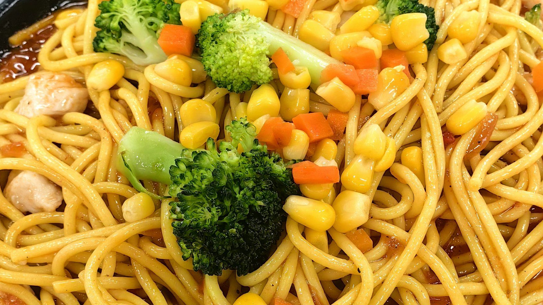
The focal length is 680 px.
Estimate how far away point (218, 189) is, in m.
0.160
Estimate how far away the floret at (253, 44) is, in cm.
21.1
